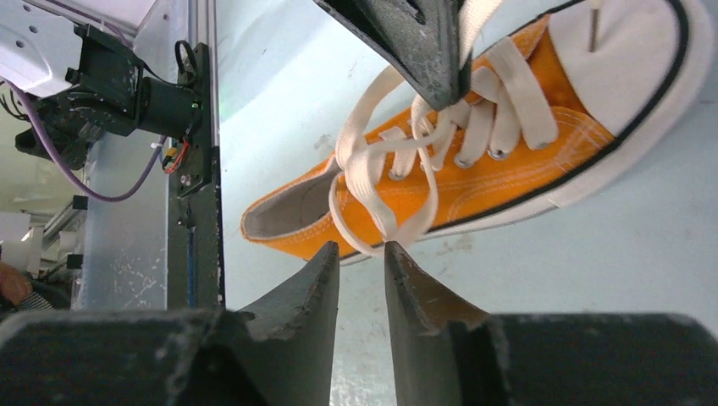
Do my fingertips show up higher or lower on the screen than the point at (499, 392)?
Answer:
higher
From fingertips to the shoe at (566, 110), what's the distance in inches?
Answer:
approximately 4.1 inches
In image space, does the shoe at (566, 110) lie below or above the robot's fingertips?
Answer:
above
